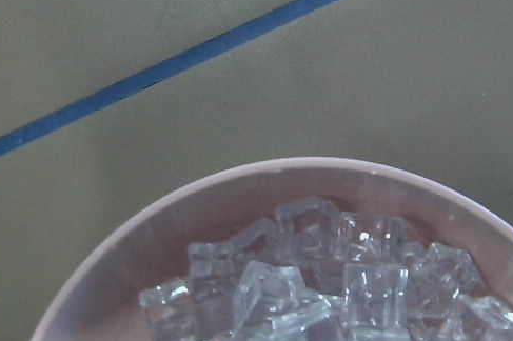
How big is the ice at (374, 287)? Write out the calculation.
Real size ≈ 2.4 cm
Opposite edges: (374, 327), (375, 265)
Apparent size = sqrt((375 - 374)^2 + (327 - 265)^2) = 62 px
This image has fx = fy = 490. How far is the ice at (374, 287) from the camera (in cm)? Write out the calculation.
Depth = focal length * real size / apparent size = 490 * 2.4 / 62 = 19.0 cm
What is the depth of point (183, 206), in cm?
16.8
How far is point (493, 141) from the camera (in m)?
0.256
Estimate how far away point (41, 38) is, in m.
0.276
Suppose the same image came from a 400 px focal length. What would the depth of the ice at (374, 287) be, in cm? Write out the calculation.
Depth = focal length * real size / apparent size = 400 * 2.4 / 62 = 15.5 cm
